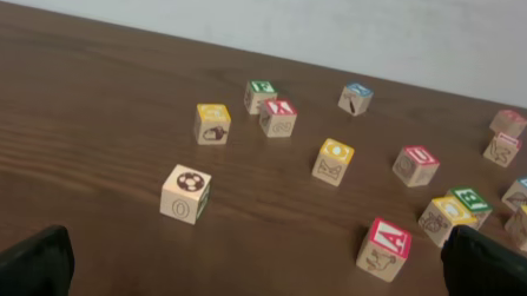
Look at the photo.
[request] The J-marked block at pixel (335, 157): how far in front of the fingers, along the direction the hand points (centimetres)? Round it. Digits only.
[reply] 24
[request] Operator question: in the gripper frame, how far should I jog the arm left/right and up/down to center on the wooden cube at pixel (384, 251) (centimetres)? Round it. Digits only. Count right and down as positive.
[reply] 10, 15
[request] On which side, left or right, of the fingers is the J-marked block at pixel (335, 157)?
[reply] right
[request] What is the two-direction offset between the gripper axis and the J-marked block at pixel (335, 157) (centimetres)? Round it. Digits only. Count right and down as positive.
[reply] 8, 13
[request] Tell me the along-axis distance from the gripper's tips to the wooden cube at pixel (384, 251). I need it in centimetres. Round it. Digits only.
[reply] 14
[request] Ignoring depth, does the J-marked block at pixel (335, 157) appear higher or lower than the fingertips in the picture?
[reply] higher
